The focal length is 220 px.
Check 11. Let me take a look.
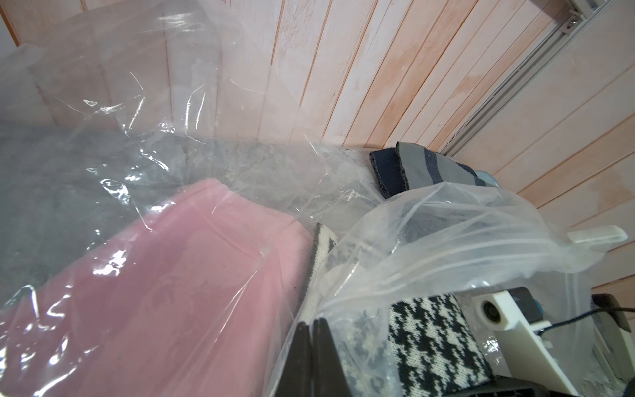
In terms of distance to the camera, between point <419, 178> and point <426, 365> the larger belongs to point <419, 178>.
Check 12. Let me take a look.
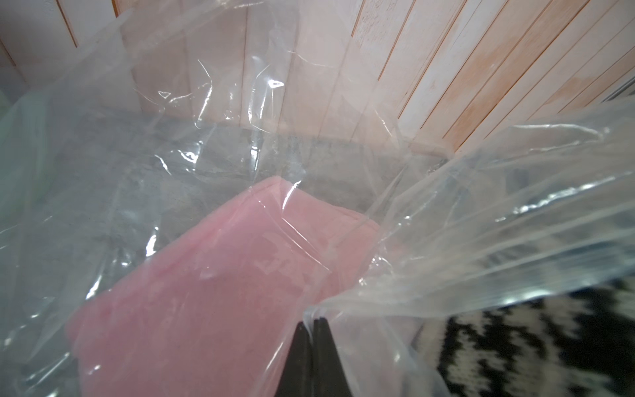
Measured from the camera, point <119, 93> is 29.5 cm away.
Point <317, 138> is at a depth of 38.2 cm.
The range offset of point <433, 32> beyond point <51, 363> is 16.8 cm.
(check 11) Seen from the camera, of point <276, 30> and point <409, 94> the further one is point <409, 94>.
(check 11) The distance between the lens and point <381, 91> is 45.1 cm.
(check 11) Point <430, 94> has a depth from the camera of 50.8 cm.
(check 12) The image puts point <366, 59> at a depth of 32.5 cm.
